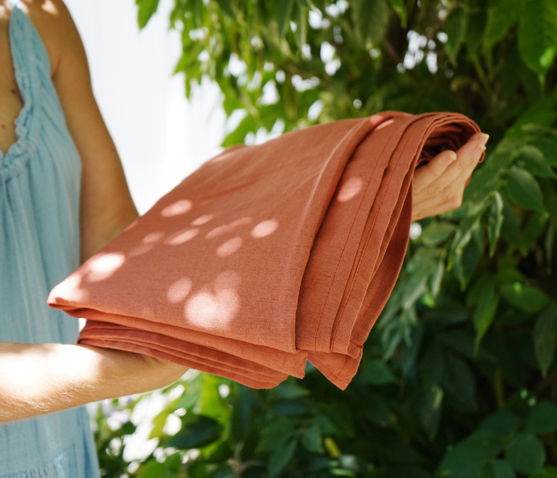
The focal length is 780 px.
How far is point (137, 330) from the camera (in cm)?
78.5
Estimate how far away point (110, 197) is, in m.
0.980
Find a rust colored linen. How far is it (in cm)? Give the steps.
Position in the image: (265, 251)
Endpoints: (78, 341), (476, 131)
Size in the image = sqrt((476 - 78)^2 + (341 - 131)^2) = 450 px
Physical size: about 45.0 cm
Distance from the camera = focal length * physical size / size in the image = 780 * 45.0 / 450 = 78.0 cm
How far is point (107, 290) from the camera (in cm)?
78.8
